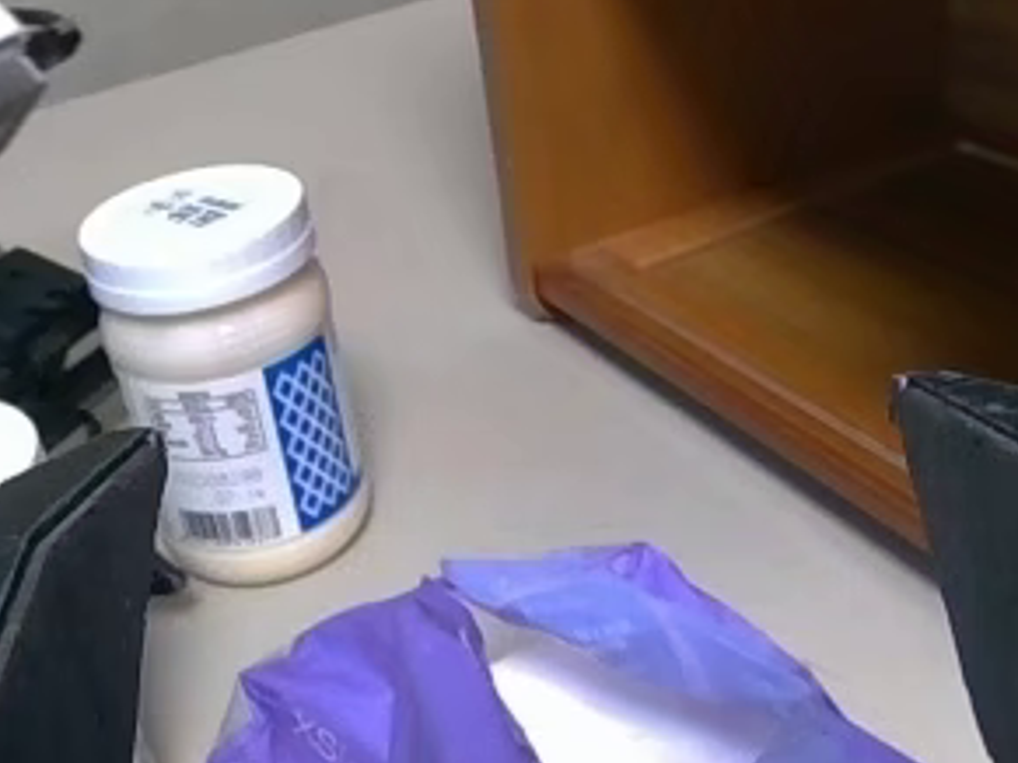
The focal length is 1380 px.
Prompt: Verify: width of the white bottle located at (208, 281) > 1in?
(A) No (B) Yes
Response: B

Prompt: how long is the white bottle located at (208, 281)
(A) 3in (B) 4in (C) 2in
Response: B

